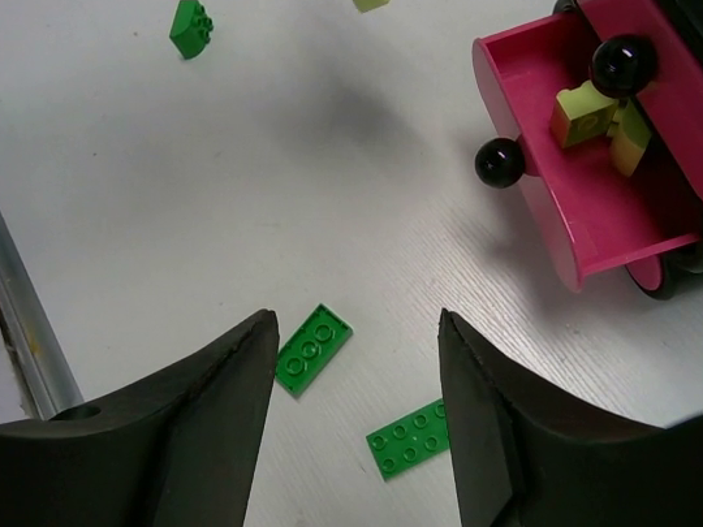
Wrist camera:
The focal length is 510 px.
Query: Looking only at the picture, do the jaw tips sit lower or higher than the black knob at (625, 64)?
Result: Lower.
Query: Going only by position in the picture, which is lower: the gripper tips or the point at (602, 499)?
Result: The point at (602, 499).
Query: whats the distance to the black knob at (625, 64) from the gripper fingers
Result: Roughly 19.5 centimeters.
